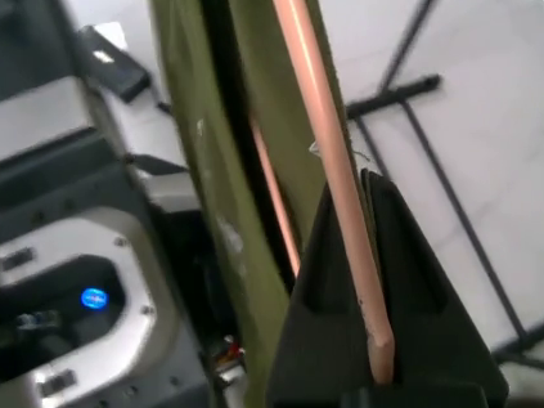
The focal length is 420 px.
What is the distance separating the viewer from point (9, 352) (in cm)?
34.9

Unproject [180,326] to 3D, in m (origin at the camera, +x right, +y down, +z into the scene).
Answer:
(-0.075, 0.102, 0.359)

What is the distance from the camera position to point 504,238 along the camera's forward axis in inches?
40.21

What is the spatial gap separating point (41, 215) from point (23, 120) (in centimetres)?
8.2

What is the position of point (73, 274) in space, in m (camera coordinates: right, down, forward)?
(-0.162, 0.058, 0.364)

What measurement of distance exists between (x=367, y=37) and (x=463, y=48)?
0.291 metres

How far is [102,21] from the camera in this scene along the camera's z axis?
3.738 ft

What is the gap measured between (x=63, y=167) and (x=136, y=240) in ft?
0.301

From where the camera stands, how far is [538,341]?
93.3 centimetres

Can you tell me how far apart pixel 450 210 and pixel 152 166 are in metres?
0.730

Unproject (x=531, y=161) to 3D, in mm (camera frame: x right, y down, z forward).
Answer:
(721, -118, 1070)

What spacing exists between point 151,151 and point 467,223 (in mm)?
820

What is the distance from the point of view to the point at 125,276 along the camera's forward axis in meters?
0.351

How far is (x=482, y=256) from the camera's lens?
39.64 inches

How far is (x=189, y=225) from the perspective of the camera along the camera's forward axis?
31.41 inches

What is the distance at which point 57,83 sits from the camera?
1.230ft

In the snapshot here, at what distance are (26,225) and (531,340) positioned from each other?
41.37 inches

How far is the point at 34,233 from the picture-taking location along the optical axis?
36.7cm

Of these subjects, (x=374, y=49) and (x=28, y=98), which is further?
(x=374, y=49)

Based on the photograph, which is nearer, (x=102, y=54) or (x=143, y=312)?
(x=143, y=312)

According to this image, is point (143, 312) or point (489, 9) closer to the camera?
point (143, 312)
